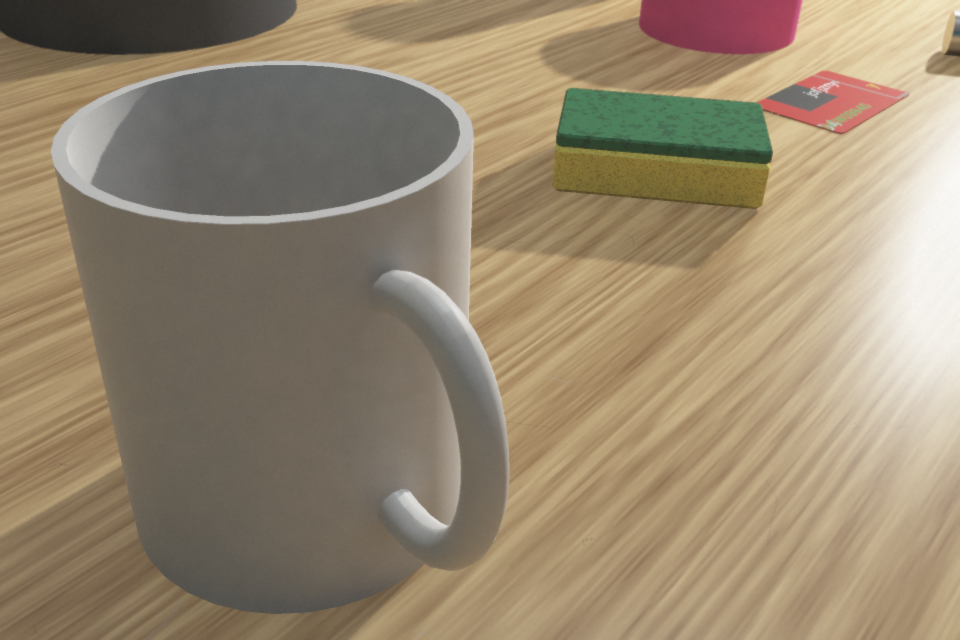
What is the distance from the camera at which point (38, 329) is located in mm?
341

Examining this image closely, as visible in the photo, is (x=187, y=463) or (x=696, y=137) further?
(x=696, y=137)

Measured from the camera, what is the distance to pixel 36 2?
571 mm

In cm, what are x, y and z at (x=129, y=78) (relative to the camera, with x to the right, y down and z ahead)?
(-19.6, -13.5, 54.9)

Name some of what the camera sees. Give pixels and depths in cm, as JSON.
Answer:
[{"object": "sponge", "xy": [662, 148], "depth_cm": 42.4}]

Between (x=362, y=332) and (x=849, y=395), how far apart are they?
0.189 m

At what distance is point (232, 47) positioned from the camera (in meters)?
0.598

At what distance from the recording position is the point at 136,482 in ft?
0.780

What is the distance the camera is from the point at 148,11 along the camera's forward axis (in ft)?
1.872

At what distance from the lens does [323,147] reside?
269 mm

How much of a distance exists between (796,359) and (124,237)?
9.20 inches

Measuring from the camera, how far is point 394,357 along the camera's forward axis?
21.3 centimetres

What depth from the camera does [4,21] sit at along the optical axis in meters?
0.597

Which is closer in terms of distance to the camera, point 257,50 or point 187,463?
point 187,463

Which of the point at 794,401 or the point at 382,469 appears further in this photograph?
the point at 794,401

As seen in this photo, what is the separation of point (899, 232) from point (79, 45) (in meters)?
0.461

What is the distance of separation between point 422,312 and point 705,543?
0.122 meters

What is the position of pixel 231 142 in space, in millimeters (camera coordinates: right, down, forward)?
(-67, -48, 264)
